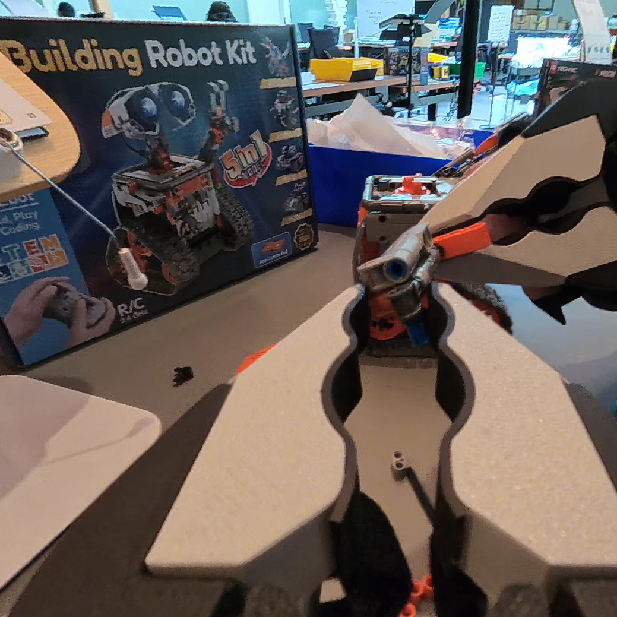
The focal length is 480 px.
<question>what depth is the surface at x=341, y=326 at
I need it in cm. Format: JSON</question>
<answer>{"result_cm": 11.3}</answer>
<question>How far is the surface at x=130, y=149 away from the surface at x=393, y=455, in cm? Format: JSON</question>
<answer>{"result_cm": 31.5}</answer>
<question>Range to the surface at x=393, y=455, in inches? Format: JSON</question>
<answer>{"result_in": 11.0}</answer>
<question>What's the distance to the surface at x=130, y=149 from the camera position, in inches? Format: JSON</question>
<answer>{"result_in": 16.6}</answer>
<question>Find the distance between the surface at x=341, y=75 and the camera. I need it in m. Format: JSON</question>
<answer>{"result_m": 2.807}</answer>
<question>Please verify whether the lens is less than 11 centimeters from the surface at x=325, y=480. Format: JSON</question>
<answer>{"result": true}</answer>
